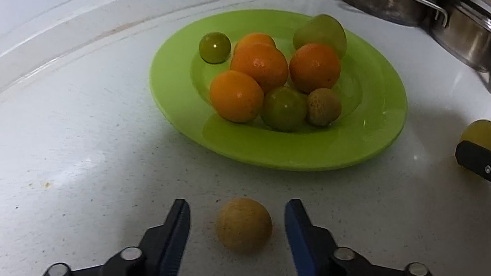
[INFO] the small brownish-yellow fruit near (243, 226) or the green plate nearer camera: The small brownish-yellow fruit.
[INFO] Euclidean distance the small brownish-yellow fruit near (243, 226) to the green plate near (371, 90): 16cm.
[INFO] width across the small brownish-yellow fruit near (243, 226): 3cm.
